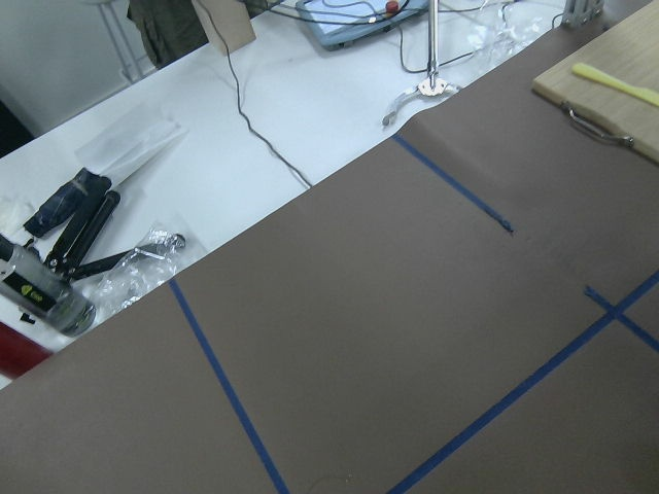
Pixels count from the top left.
Of the spot at (657, 103) and the spot at (85, 472), which has the smaller depth?
the spot at (85, 472)
Is the spot at (418, 275) less than 100 cm out from the lens? Return a boolean.
true
How far is the spot at (418, 275) away from the spot at (524, 330) (cm)?
approx. 13.9 cm
Checking: how far is the spot at (524, 330) from my camera right now (cm)?
approx. 53.9 cm
From where this photo was taken, how far away is the spot at (215, 73) (cm)?
approx. 114.2 cm
